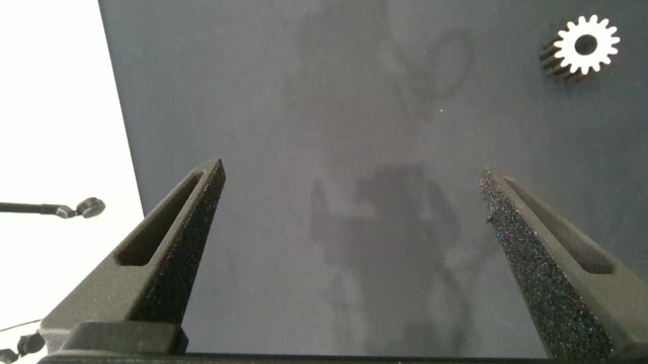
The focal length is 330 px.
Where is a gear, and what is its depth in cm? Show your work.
Location: (581, 49)
Edges: (567, 24), (590, 68)
Apparent size = √((590 − 567)² + (68 − 24)²) = 50 px
Real size ≈ 3.7 cm
Depth = focal length × real size ÷ apparent size = 330 × 3.7 ÷ 50 = 24.4 cm
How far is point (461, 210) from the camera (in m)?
0.293
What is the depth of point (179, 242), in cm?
8.4
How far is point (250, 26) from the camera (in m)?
0.315
